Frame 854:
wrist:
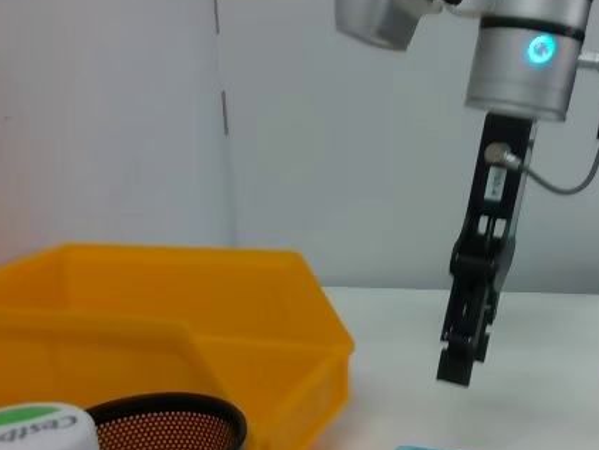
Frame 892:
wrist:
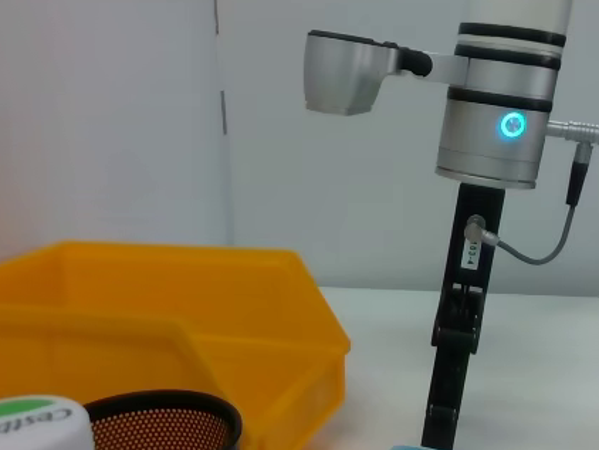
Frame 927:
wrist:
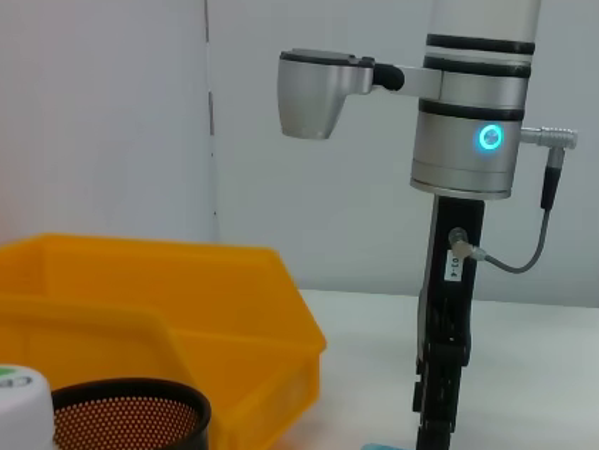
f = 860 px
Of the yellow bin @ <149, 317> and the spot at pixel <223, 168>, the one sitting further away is the spot at pixel <223, 168>.
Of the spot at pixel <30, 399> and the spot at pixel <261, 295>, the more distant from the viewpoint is the spot at pixel <261, 295>.
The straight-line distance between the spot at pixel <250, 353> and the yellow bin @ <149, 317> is 13.7 cm.
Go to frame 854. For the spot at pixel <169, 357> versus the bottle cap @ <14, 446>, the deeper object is the spot at pixel <169, 357>.
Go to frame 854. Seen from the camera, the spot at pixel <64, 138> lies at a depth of 63.8 cm.
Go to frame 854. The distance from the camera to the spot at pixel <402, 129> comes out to 84.4 cm.
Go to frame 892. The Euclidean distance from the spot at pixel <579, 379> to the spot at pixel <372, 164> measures 32.7 cm.
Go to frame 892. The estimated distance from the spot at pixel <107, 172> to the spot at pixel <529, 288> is 42.7 cm.
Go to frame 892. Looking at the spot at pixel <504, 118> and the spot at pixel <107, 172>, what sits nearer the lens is the spot at pixel <504, 118>.
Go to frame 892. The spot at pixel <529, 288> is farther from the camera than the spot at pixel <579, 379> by 24.0 cm.
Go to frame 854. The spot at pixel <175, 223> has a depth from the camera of 79.4 cm.
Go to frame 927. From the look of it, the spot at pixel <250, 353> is 56.0 cm from the camera.
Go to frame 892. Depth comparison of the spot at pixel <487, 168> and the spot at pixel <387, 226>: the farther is the spot at pixel <387, 226>.
